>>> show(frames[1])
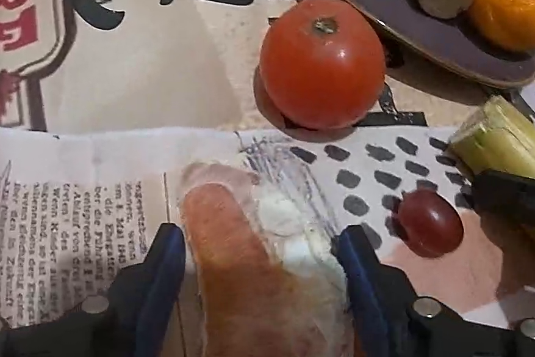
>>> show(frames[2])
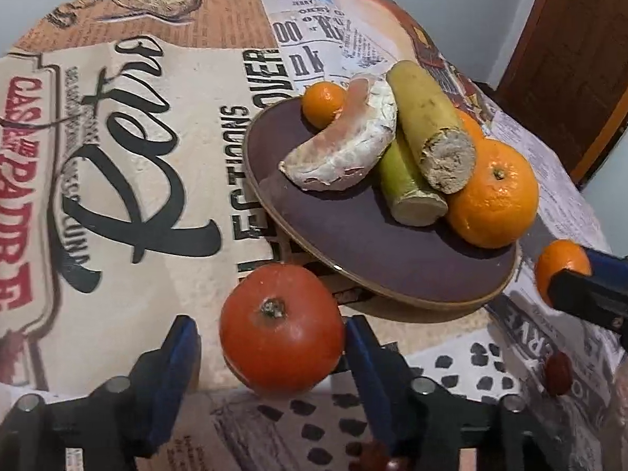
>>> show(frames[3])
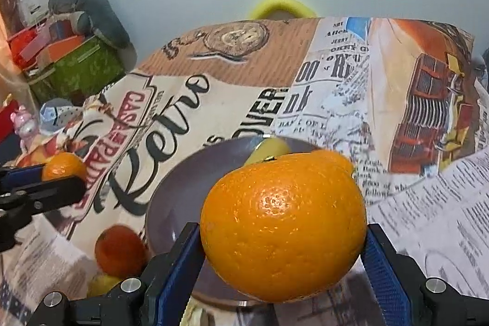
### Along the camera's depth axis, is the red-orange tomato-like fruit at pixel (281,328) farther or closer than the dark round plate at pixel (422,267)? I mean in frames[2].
closer

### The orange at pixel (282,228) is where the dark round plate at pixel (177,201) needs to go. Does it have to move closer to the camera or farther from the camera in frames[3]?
closer

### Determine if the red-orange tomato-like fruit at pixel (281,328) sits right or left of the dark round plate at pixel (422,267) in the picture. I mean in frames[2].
left

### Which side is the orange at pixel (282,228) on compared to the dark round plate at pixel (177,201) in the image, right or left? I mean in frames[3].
right

